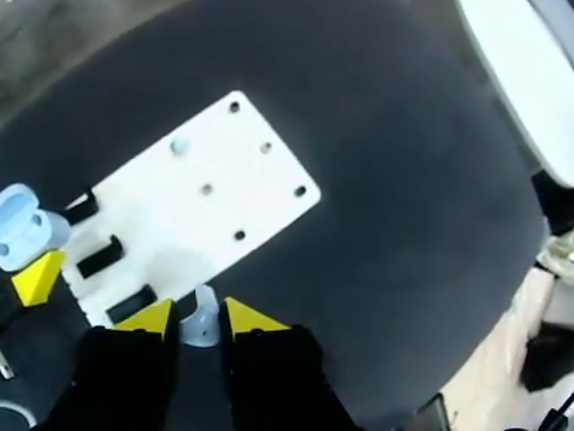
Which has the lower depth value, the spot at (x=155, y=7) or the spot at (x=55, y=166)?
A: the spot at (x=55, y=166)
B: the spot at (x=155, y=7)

A

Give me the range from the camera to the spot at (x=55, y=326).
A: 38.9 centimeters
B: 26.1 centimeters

B

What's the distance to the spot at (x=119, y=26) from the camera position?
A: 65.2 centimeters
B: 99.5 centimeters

B

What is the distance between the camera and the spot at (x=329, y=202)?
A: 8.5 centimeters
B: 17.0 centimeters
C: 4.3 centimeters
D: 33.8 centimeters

D

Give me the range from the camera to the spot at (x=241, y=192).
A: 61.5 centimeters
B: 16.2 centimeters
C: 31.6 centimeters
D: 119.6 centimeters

C

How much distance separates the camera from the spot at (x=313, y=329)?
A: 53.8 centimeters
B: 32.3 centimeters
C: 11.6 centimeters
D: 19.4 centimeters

B

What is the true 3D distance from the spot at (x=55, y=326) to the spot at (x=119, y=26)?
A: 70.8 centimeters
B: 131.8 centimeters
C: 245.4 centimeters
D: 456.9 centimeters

B

